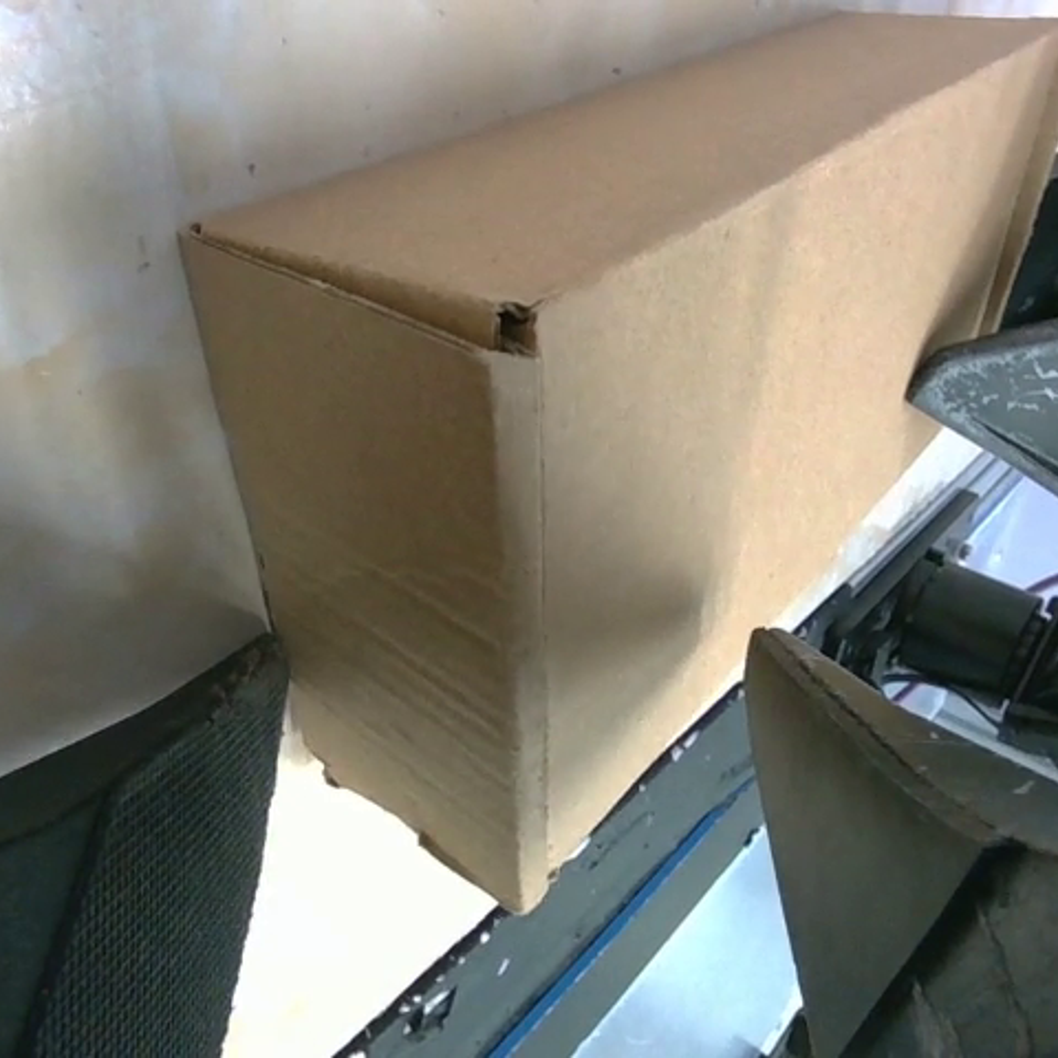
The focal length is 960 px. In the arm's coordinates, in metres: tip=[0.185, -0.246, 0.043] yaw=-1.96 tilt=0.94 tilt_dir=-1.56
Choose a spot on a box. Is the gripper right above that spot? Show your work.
Box: at (567, 331)
Spot straight below the gripper: (522, 652)
Error right in the image ≈ -0.020 m (measured parallel to the ground, though from here the point appears right of the landing spot)
Error up in the image ≈ 0.063 m
Image right, in the arm's axes = (cos(yaw), sin(yaw)) = (cos(-1.96), sin(-1.96)) = (-0.379, -0.925)
Image up, in the arm's axes = (-sin(yaw), cos(yaw)) = (0.925, -0.379)
Move = error right * image right + error up * image up = -0.020 * (-0.379, -0.925) + 0.063 * (0.925, -0.379) = (0.066, -0.005) m
Goal = tip + move = (0.185, -0.246) + (0.066, -0.005) = (0.251, -0.251) m
Distance to move = sqrt(0.066^2 + (-0.005)^2) = 0.066 m
Lined up (within 0.02 m)? 0.066 >= 0.02, so no
